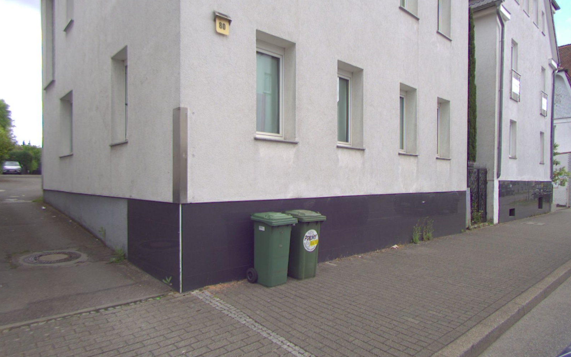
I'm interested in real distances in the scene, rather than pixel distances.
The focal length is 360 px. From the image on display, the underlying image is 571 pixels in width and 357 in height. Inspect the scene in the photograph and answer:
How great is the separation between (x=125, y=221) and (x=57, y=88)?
19.8 feet

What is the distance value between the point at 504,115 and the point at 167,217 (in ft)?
41.4

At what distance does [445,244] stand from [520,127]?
9034 mm

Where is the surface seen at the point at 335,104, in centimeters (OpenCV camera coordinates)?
(87, -123, 623)

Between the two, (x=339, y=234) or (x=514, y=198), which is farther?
(x=514, y=198)

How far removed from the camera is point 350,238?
21.3 feet

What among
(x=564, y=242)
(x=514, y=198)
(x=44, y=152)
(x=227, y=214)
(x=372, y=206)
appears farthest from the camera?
(x=514, y=198)

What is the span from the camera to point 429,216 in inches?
339

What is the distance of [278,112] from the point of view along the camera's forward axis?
581 cm

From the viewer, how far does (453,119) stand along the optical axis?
32.2 feet

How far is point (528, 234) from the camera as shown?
10.0 metres

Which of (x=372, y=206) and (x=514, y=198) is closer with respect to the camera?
(x=372, y=206)

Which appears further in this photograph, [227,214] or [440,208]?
[440,208]

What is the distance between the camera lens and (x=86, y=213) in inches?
295

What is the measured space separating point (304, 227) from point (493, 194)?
10127 millimetres

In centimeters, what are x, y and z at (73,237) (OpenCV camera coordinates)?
(-404, 109, 668)

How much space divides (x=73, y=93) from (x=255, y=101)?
5235 mm

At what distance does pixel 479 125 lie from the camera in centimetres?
1268

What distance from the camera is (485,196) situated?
12.1 metres

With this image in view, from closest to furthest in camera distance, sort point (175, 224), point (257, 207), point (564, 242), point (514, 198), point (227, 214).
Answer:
point (175, 224) → point (227, 214) → point (257, 207) → point (564, 242) → point (514, 198)

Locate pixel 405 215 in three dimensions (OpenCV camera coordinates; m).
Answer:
(2.62, 0.78, 7.84)

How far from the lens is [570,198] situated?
23.1 m

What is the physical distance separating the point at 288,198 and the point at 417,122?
442 cm
